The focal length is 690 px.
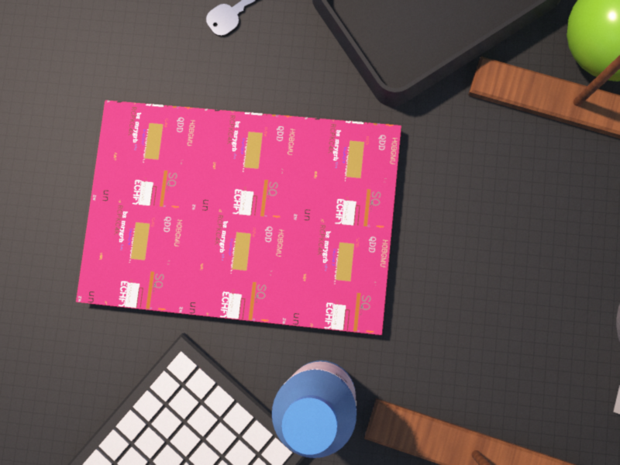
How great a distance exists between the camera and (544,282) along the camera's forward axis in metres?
0.52

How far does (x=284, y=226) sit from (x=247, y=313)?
0.234 ft

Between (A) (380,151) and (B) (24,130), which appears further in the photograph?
(B) (24,130)

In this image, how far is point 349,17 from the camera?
0.55 m

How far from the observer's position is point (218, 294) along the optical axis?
0.52 meters

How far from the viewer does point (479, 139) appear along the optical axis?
21.15 inches

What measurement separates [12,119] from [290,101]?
22.9cm

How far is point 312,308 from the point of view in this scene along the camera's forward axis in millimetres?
514

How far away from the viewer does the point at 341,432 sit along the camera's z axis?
399 millimetres

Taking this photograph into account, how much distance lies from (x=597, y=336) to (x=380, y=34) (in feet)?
0.94

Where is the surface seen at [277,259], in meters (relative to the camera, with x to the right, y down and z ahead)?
(-0.024, 0.020, 0.520)

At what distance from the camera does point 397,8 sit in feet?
1.81

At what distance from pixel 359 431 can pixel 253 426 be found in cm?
8.1

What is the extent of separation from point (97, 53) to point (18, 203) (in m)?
0.14

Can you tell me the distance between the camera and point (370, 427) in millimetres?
504

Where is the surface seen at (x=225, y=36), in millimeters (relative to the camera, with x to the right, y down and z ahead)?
(-69, -161, 560)

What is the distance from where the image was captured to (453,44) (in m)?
0.55

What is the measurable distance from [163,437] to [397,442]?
0.17 metres

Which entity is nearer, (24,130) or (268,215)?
(268,215)

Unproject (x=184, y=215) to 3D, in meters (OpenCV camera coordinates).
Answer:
(-0.097, -0.013, 0.529)

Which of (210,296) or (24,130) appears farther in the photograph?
(24,130)
